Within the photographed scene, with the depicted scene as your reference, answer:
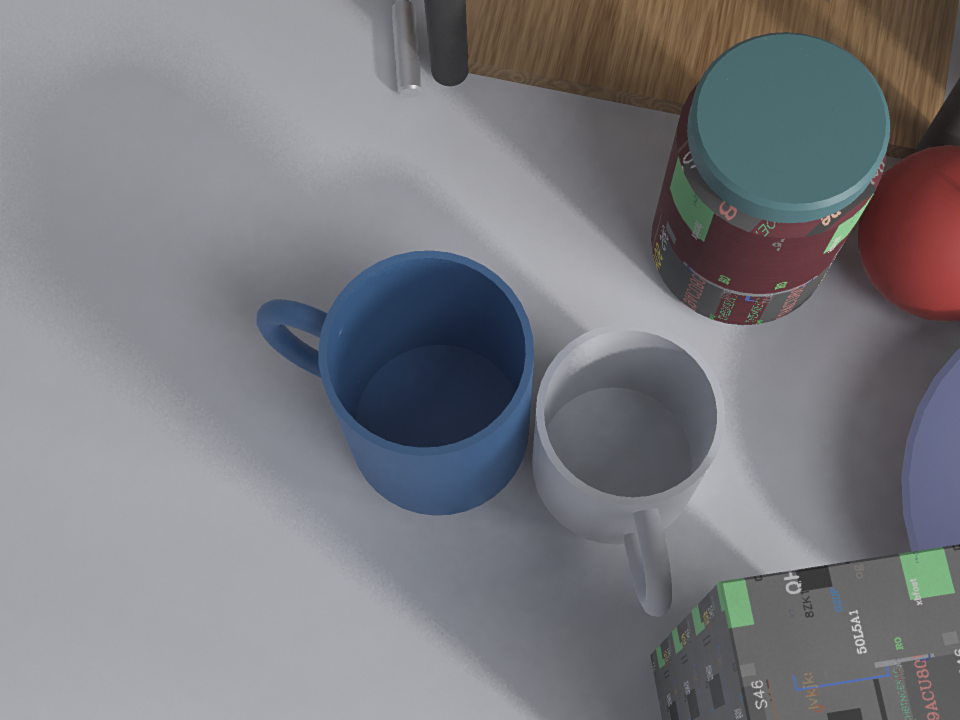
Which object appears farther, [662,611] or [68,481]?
[68,481]

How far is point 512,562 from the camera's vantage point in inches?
23.65

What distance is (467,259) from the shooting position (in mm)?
527

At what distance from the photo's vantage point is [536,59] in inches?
25.93

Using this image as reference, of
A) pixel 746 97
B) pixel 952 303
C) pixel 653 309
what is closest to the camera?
pixel 746 97

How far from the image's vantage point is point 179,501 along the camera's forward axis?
611 mm

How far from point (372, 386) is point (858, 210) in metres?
0.219

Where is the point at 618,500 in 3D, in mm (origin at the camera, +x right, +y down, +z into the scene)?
(51, 52, 525)

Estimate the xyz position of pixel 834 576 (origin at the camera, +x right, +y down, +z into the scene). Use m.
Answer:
(0.099, 0.060, 0.397)

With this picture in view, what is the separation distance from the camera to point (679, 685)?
0.512 meters

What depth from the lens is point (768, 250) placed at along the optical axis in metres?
0.542

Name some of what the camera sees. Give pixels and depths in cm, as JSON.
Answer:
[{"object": "mug", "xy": [421, 376], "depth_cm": 62.2}]

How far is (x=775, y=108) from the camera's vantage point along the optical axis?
20.60 inches

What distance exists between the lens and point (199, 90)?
0.670 m

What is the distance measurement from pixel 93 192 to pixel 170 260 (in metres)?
0.051

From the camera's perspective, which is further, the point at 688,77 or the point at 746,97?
the point at 688,77

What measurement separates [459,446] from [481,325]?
9.1cm

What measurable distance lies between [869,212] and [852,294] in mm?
49
